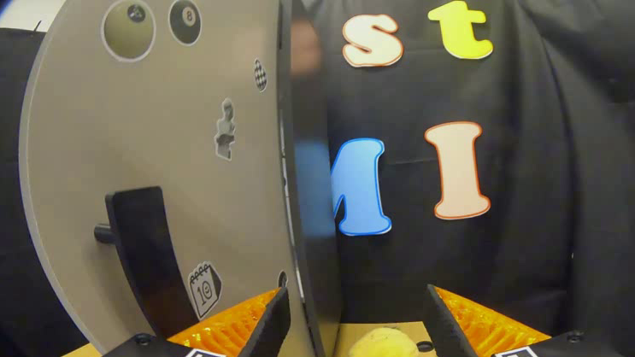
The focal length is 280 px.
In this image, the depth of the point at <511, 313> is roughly 26.5 in.
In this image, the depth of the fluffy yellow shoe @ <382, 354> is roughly 19.7 in.
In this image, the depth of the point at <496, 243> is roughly 27.6 in.
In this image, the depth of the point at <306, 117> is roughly 19.4 in.
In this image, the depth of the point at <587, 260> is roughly 17.8 in.
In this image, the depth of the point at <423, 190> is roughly 30.1 in.
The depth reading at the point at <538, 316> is 23.9 in.
